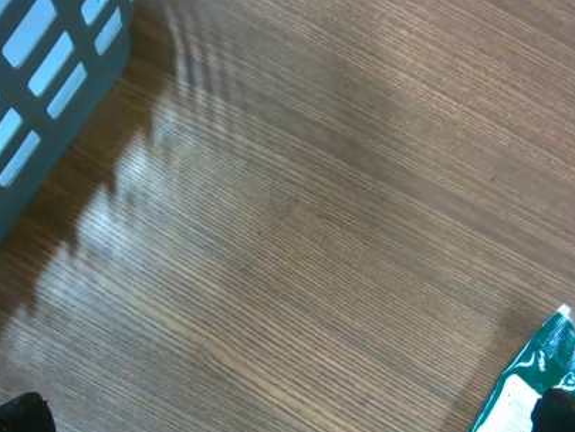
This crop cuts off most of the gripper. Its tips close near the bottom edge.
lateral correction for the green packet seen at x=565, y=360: Right 14.9 cm
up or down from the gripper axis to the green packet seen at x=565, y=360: Down
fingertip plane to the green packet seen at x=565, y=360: 12.8 cm
